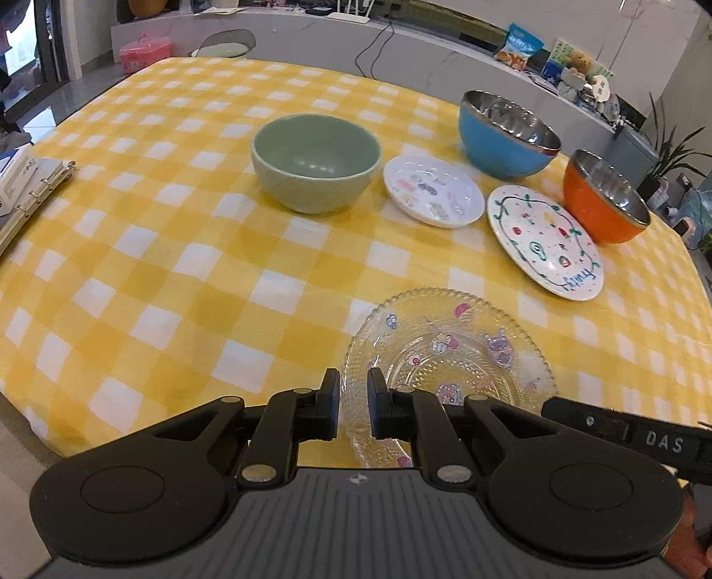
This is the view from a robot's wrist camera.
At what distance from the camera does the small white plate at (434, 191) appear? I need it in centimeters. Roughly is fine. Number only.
28
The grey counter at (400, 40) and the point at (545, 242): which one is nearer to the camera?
point at (545, 242)
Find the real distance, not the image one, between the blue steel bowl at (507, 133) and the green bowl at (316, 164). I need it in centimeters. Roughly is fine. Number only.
18
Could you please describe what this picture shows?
A black gripper is positioned over a table with a yellow and white checked tablecloth, on which there are several bowls and decorated plates, with a counter and assorted items in the background.
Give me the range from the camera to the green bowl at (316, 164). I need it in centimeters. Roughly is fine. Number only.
26
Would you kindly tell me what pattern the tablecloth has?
The tablecloth has a yellow and white checked pattern.
